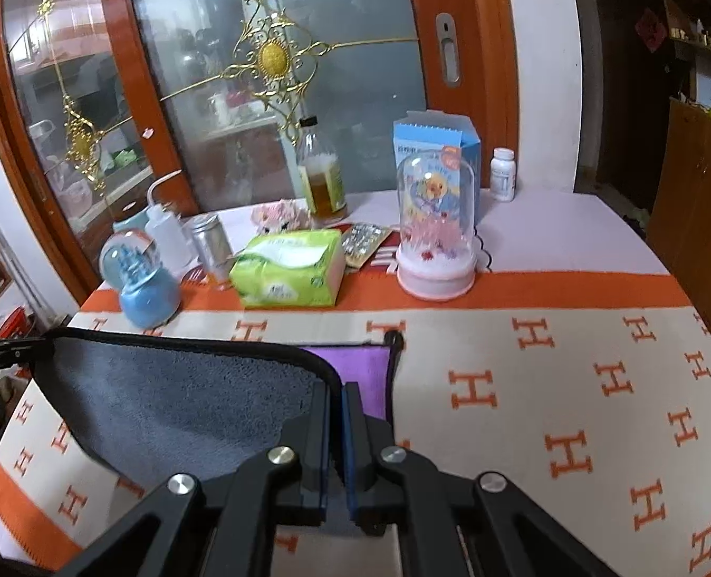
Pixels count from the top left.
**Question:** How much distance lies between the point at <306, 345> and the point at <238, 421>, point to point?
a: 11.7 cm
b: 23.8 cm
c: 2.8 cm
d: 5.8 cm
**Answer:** b

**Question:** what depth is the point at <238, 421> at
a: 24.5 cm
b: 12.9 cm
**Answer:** b

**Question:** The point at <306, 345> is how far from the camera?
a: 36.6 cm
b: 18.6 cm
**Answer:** a

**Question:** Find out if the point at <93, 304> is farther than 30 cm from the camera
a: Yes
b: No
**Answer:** a

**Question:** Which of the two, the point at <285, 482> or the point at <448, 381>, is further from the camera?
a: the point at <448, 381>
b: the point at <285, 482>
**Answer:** a

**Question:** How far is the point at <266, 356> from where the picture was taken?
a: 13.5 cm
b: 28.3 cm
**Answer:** a

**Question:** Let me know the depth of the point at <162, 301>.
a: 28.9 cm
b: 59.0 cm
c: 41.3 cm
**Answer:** c

